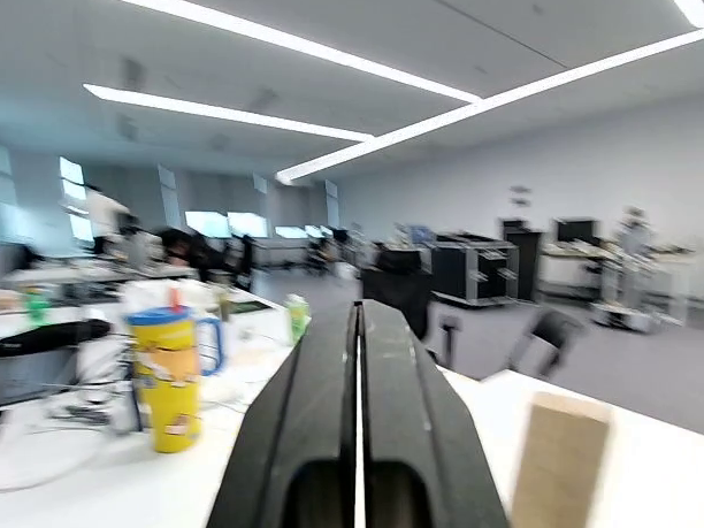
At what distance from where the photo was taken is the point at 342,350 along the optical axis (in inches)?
2.82

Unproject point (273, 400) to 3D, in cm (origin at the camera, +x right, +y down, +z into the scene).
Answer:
(-1.4, 2.5, 6.2)

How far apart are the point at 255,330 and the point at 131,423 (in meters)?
0.491

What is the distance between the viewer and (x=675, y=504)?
359mm

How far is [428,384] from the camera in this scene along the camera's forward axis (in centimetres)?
6.3

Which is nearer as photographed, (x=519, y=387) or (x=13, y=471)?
(x=13, y=471)

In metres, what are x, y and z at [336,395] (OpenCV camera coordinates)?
(-0.003, 0.024, 0.061)

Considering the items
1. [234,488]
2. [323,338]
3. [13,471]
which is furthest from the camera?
[13,471]

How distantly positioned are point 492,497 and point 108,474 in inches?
22.05

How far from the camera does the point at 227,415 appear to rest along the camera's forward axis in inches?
22.40

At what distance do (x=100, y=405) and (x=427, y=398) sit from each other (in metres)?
0.743

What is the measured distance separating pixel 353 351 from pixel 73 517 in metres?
0.492

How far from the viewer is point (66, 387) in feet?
2.147

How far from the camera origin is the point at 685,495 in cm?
37.0

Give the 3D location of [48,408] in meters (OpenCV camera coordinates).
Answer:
(-0.530, 0.253, 0.593)

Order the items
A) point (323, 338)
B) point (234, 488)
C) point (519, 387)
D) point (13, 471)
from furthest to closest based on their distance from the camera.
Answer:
point (519, 387) > point (13, 471) > point (323, 338) > point (234, 488)

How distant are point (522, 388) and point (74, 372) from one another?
91.8 centimetres

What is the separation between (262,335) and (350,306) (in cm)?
94.6

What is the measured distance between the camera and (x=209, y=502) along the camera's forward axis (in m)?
0.384

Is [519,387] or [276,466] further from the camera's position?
[519,387]

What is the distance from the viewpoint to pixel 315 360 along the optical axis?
0.070m

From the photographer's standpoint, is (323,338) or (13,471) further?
(13,471)

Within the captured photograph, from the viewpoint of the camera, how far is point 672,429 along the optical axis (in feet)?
1.642
